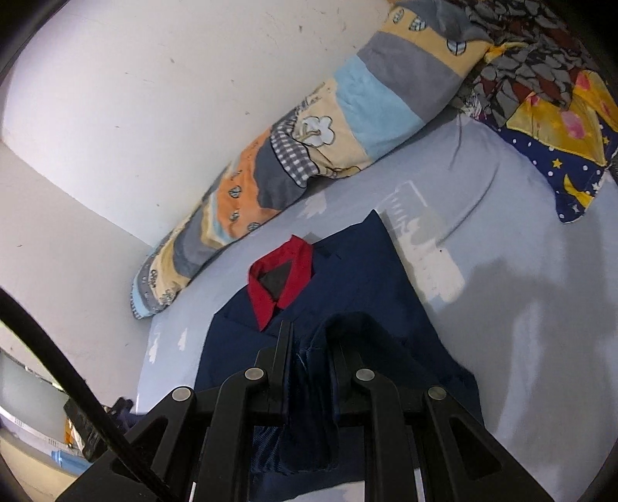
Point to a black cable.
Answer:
(50, 353)

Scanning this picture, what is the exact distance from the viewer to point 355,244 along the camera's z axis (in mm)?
362

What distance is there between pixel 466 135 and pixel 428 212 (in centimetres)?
19.3

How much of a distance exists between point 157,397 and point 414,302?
0.958 metres

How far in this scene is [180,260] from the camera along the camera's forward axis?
0.784 metres

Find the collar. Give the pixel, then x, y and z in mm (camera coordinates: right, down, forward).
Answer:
(267, 297), at (-76, 61, 462)

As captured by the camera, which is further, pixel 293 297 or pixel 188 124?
pixel 188 124

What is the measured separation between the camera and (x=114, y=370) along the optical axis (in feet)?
2.818

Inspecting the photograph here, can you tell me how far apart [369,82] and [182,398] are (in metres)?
0.560

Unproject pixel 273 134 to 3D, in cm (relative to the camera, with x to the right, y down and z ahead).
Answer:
(-7.8, -31.9, 51.1)

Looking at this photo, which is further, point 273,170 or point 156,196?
point 156,196

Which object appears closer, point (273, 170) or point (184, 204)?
point (273, 170)

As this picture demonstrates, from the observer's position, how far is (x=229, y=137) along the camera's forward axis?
3.117 feet

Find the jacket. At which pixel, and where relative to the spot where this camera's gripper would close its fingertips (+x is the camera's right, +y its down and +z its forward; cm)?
(367,270), offset (8.4, -3.1, 19.2)

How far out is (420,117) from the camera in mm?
339

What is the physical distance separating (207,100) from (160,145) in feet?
1.105

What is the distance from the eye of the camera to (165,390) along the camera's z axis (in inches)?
26.07

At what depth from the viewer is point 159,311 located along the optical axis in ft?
3.379

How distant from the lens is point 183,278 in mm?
845

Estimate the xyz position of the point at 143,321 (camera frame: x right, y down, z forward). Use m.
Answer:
(-0.950, 0.318, 1.136)
